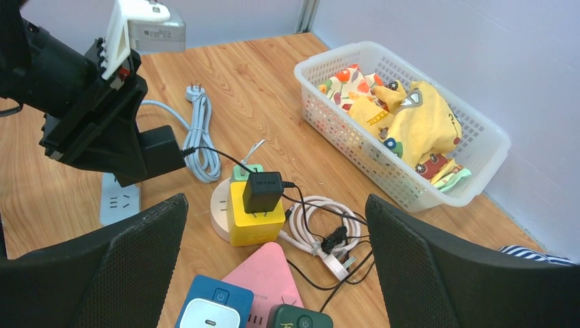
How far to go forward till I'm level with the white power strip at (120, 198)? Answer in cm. 12.5 centimetres
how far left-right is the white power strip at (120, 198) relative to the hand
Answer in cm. 20.9 centimetres left
